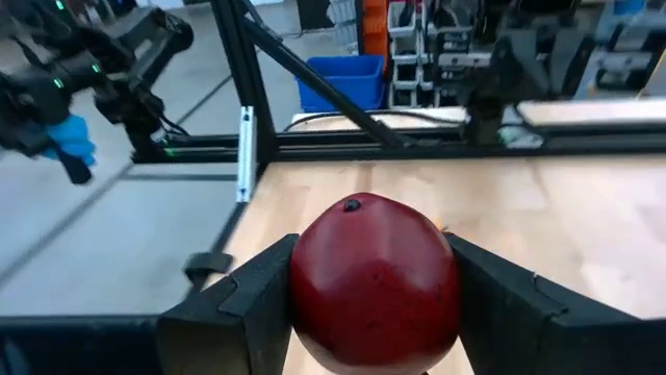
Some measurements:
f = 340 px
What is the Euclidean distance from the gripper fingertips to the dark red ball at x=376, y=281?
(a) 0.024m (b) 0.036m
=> b
